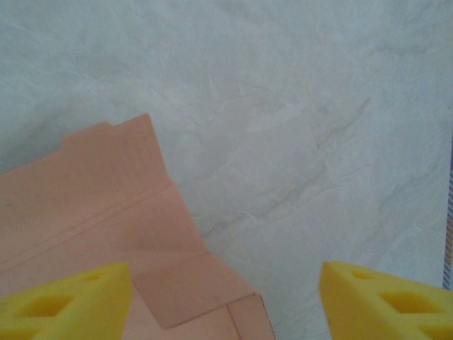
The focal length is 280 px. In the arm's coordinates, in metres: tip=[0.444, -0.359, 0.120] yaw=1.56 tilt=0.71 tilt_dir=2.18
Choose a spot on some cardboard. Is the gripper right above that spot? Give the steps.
Cardboard: pixel (98, 203)
Going straight down, the gripper lands at: (136, 221)
Gap right in the image ≈ -0.021 m
Gap up in the image ≈ 0.014 m
Image right, in the arm's axes = (cos(yaw), sin(yaw)) = (cos(1.56), sin(1.56)) = (0.011, 1.000)
Image up, in the arm's axes = (-sin(yaw), cos(yaw)) = (-1.000, 0.011)
Move = gap right × image right + gap up × image up = -0.021 × (0.011, 1.000) + 0.014 × (-1.000, 0.011) = (-0.014, -0.021) m
New position = tip + move = (0.444, -0.359) + (-0.014, -0.021) = (0.430, -0.380) m
Length of the move = √((-0.014)² + (-0.021)²) = 0.025 m
Lined up (within 0.02 m)? 0.025 ≥ 0.02, so no
